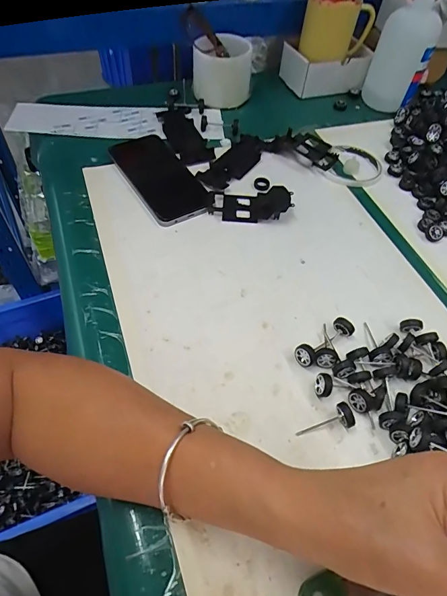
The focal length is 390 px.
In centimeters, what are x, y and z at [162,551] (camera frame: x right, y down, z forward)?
(-4.1, 17.2, 26.4)

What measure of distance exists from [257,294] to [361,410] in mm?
144

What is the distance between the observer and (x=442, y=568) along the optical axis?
16.7 cm

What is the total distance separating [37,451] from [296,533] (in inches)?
6.77

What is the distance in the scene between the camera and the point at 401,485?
18.9 cm

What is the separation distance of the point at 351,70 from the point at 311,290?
1.446 feet

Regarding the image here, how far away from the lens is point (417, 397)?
1.073 ft

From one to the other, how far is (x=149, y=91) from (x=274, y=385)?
0.496 metres

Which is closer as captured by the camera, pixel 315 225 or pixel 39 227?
pixel 315 225

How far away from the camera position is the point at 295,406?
0.328 m

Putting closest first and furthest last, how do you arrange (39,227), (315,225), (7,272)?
(315,225), (39,227), (7,272)

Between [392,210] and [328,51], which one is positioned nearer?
[392,210]

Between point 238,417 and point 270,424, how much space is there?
0.087ft

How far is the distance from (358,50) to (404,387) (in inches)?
22.60

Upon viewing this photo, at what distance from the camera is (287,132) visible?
55.2 cm

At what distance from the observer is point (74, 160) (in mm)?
538

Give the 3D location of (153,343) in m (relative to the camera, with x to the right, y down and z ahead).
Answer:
(-0.064, 0.041, 0.354)

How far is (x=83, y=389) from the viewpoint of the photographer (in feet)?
0.862

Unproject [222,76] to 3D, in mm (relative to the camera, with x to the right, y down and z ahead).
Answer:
(-1, -324, 571)

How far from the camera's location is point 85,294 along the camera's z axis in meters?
0.383

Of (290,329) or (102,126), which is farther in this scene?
(102,126)

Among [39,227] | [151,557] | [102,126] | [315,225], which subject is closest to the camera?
[151,557]

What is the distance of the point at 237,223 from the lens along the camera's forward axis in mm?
454
